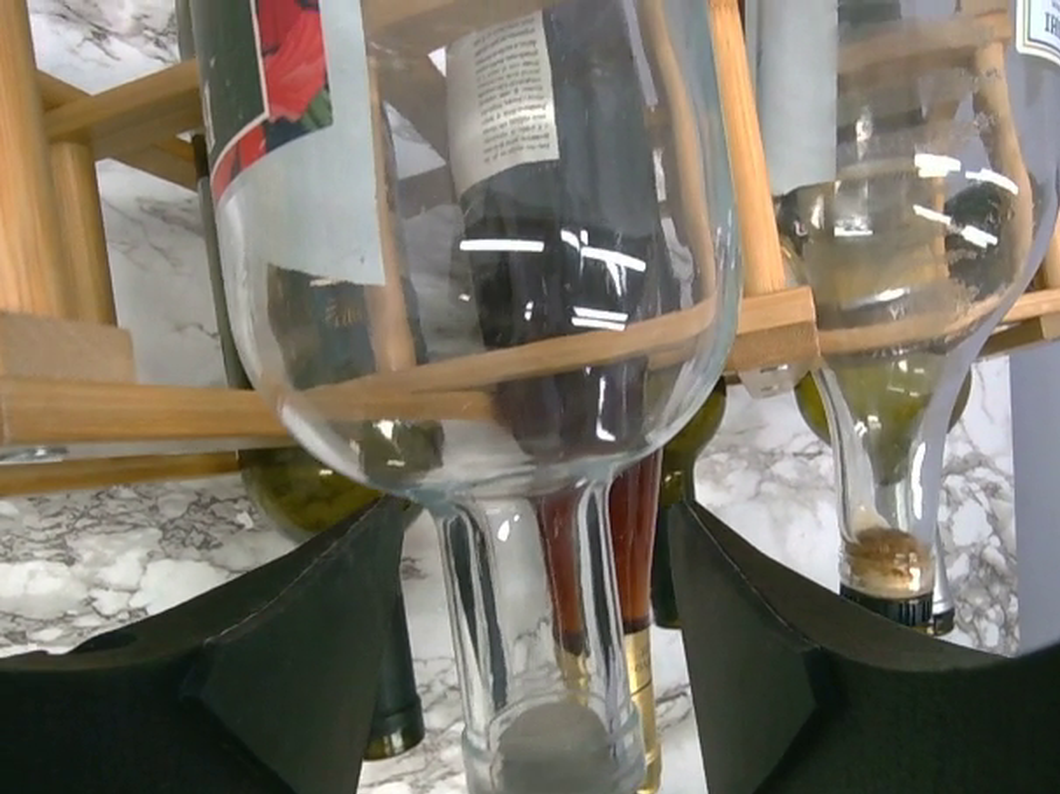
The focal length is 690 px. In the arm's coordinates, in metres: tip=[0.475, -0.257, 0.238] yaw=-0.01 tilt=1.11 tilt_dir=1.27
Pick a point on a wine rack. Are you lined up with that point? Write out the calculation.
Wine rack: at (83, 424)
Going straight down, the gripper lands at: (534, 515)
Offset right in the picture: about -0.081 m
Offset up in the picture: about 0.010 m
Picture right, in the arm's axes = (cos(yaw), sin(yaw)) = (cos(-0.01), sin(-0.01)) = (1.000, -0.010)
Picture up, in the arm's axes = (-sin(yaw), cos(yaw)) = (0.010, 1.000)
Move = offset right * picture right + offset up * picture up = -0.081 * (1.000, -0.010) + 0.010 * (0.010, 1.000) = (-0.081, 0.011) m
Goal = tip + move = (0.475, -0.257) + (-0.081, 0.011) = (0.394, -0.246) m
Length of the move = sqrt((-0.081)^2 + 0.011^2) = 0.082 m
Lined up (within 0.02 m)? 0.082 >= 0.02, so no
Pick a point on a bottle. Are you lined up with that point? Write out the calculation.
Bottle: at (683, 453)
Going straight down, the gripper lands at: (534, 515)
Offset right in the picture: about 0.137 m
Offset up in the picture: about 0.034 m
Picture right, in the arm's axes = (cos(yaw), sin(yaw)) = (cos(-0.01), sin(-0.01)) = (1.000, -0.010)
Picture up, in the arm's axes = (-sin(yaw), cos(yaw)) = (0.010, 1.000)
Move = offset right * picture right + offset up * picture up = 0.137 * (1.000, -0.010) + 0.034 * (0.010, 1.000) = (0.137, 0.033) m
Goal = tip + move = (0.475, -0.257) + (0.137, 0.033) = (0.612, -0.224) m
Length of the move = sqrt(0.137^2 + 0.033^2) = 0.141 m
Lined up (within 0.02 m)? 0.141 >= 0.02, so no
